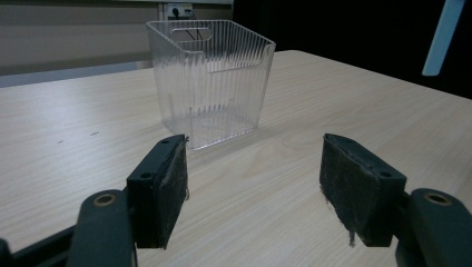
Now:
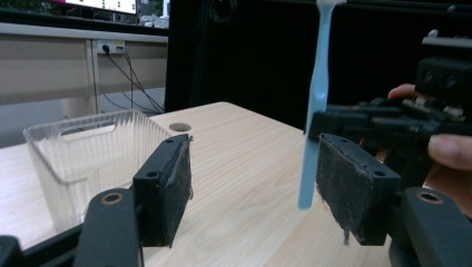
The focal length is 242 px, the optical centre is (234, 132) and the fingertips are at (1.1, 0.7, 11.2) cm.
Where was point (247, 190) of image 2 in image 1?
[329, 114]
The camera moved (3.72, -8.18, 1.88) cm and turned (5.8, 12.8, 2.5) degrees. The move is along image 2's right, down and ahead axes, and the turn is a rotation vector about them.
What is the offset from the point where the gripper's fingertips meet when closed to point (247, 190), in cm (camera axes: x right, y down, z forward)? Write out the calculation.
Match in image 1: (329, 114)
Lens distortion: small
With the camera's turn undone = (329, 114) rotated by (-5.8, -12.8, -2.5) degrees = (270, 136)
Shift in y = 136 - 190 = -54 px
Pixels from centre = 136 - 132 = 4 px
Depth = (focal length × move down - pixels from centre × move ahead) / shift = (242 × (-8.18) - 4 × 1.88) / (-54) = (-1979.56 - 7.52) / (-54) = -1987.08 / (-54) = 36.8 cm
Right of the camera = (x - centre x) × depth / focal length = (247 - 234) × 36.8 / 242 = 2.0 cm
Down from the camera = (y - centre y) × depth / focal length = (190 - 132) × 36.8 / 242 = 8.8 cm
Offset = (right, down, depth) - fingertips = (2.0, 8.8, 36.8) - (1.1, 0.7, 11.2) = (0.9, 8.1, 25.6) cm
Between the fingers? no
